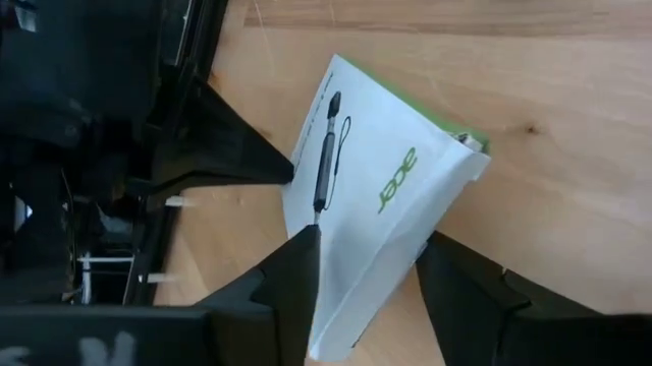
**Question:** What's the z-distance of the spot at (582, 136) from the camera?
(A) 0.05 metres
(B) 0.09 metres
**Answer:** B

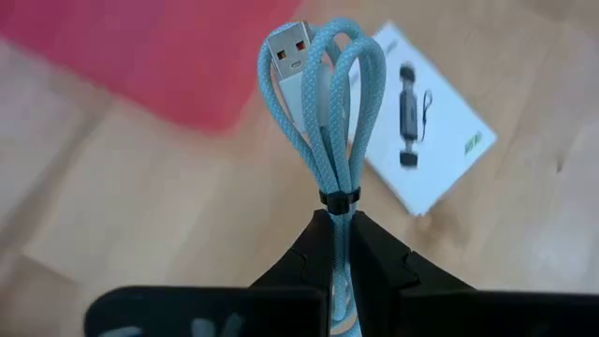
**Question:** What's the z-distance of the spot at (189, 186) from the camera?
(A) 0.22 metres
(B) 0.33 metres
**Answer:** A

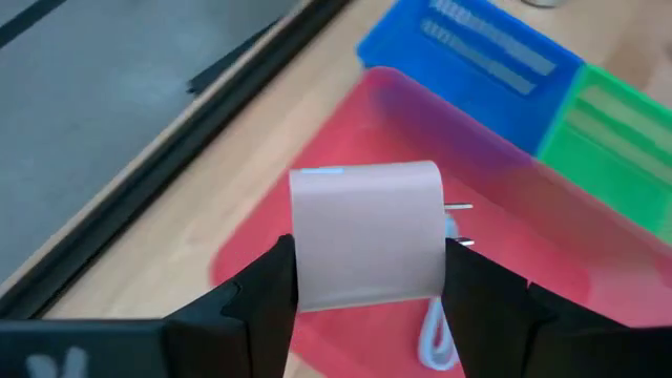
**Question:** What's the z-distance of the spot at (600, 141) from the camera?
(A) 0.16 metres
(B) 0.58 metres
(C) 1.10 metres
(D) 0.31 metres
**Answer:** D

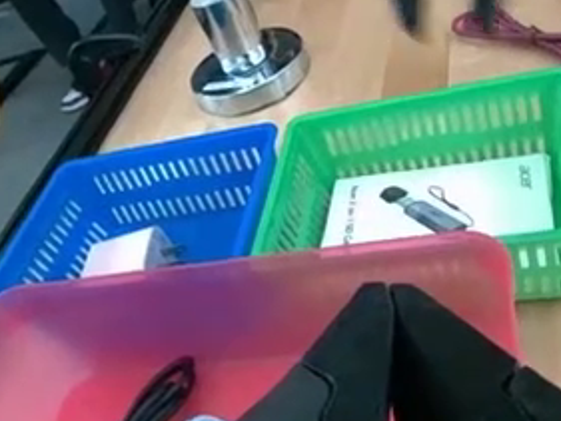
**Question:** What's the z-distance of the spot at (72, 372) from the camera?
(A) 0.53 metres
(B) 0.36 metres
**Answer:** B

